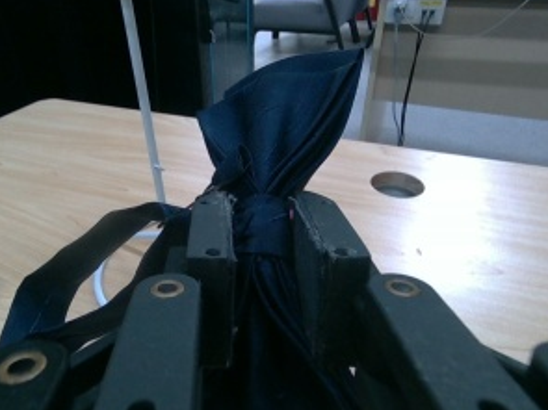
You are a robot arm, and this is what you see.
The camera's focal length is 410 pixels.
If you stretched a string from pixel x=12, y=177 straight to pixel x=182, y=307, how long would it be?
I get 0.447 metres.

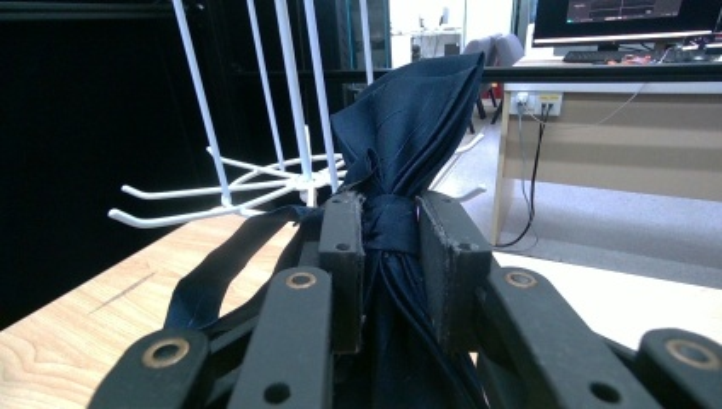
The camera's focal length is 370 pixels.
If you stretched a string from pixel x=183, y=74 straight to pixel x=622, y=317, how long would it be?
I get 1.406 metres.

